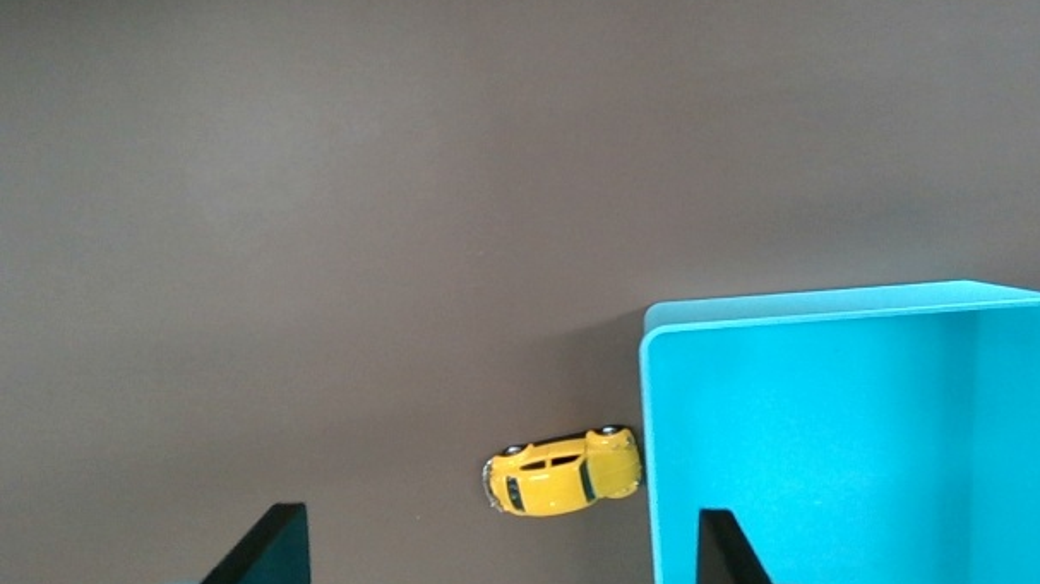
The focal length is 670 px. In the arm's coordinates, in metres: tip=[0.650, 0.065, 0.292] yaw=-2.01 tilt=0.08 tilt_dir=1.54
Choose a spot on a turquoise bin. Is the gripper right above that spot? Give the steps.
Turquoise bin: pixel (893, 437)
Where the gripper would land: (564, 305)
Gap right in the image ≈ 0.221 m
Gap up in the image ≈ -0.090 m
Image right, in the arm's axes = (cos(yaw), sin(yaw)) = (cos(-2.01), sin(-2.01)) = (-0.425, -0.905)
Image up, in the arm's axes = (-sin(yaw), cos(yaw)) = (0.905, -0.425)
Move = gap right × image right + gap up × image up = 0.221 × (-0.425, -0.905) + (-0.090) × (0.905, -0.425) = (-0.175, -0.162) m
Target = tip + move = (0.650, 0.065) + (-0.175, -0.162) = (0.475, -0.097) m
Length of the move = √((-0.175)² + (-0.162)²) = 0.238 m
Lined up (within 0.02 m)? 0.238 ≥ 0.02, so no
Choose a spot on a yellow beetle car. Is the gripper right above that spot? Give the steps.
Yellow beetle car: pixel (550, 476)
Where the gripper would land: (564, 305)
Gap right in the image ≈ -0.009 m
Gap up in the image ≈ -0.109 m
Image right, in the arm's axes = (cos(yaw), sin(yaw)) = (cos(-2.01), sin(-2.01)) = (-0.425, -0.905)
Image up, in the arm's axes = (-sin(yaw), cos(yaw)) = (0.905, -0.425)
Move = gap right × image right + gap up × image up = -0.009 × (-0.425, -0.905) + (-0.109) × (0.905, -0.425) = (-0.095, 0.054) m
Target = tip + move = (0.650, 0.065) + (-0.095, 0.054) = (0.555, 0.119) m
Length of the move = √((-0.095)² + 0.054²) = 0.109 m
Lined up (within 0.02 m)? 0.109 ≥ 0.02, so no
